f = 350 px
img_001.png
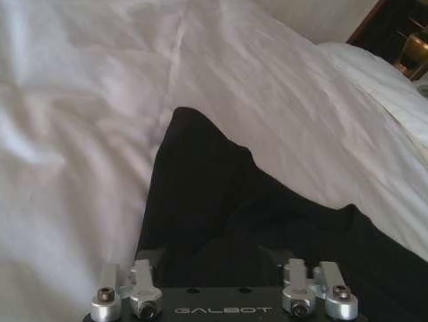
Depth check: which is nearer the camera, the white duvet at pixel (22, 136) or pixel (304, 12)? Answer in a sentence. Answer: In the comparison between the white duvet at pixel (22, 136) and pixel (304, 12), the closer to the camera is the white duvet at pixel (22, 136).
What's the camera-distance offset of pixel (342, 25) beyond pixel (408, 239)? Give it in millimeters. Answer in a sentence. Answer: Behind pixel (408, 239), at a greater camera distance, sits pixel (342, 25), by 2918 mm.
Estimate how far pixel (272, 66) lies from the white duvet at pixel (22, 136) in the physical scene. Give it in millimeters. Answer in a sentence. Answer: The distance of the white duvet at pixel (22, 136) from pixel (272, 66) is about 611 mm.
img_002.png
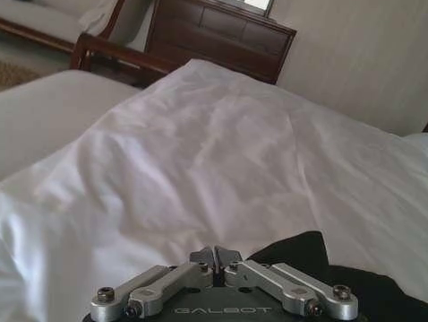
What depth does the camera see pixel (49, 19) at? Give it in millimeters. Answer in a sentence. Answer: Looking through the camera, pixel (49, 19) is about 2723 mm away.
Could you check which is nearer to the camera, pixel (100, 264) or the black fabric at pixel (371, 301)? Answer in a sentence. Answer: Of pixel (100, 264) and the black fabric at pixel (371, 301), the lower depth value goes to pixel (100, 264).
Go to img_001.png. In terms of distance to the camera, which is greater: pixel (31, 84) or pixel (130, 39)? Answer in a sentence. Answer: Of pixel (31, 84) and pixel (130, 39), the one farther from the camera is pixel (130, 39).
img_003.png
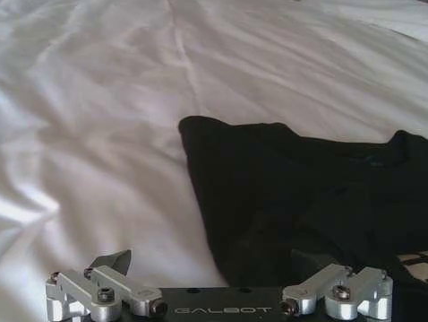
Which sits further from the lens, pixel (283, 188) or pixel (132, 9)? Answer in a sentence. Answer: Comparing pixel (132, 9) with pixel (283, 188), the object at greater depth is pixel (132, 9).
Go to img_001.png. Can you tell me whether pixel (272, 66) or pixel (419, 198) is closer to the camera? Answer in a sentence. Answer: Of pixel (272, 66) and pixel (419, 198), the lower depth value goes to pixel (419, 198).
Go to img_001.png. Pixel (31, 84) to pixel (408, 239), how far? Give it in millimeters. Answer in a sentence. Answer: Measured in 3D, the distance from pixel (31, 84) to pixel (408, 239) is 511 mm.
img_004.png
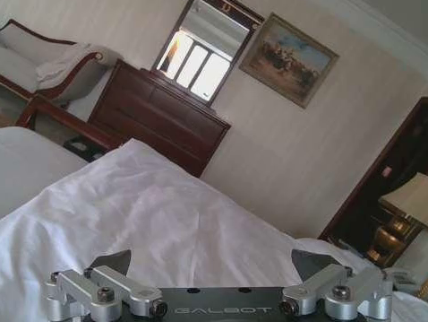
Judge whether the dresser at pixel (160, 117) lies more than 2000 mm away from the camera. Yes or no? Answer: yes
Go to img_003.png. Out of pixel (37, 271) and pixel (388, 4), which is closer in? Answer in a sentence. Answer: Of pixel (388, 4) and pixel (37, 271), the one nearer the lens is pixel (37, 271).
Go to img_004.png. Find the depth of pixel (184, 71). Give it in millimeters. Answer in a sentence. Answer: Pixel (184, 71) sits 3519 mm from the camera.
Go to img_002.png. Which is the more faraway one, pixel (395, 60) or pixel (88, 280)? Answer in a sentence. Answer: Of pixel (395, 60) and pixel (88, 280), the more distant from the viewpoint is pixel (395, 60).
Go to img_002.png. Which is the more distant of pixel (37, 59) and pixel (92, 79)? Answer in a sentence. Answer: Seen from the camera, of pixel (37, 59) and pixel (92, 79) the further one is pixel (37, 59).
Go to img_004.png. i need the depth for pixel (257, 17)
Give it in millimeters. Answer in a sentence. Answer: From the lens, pixel (257, 17) is about 3449 mm away.
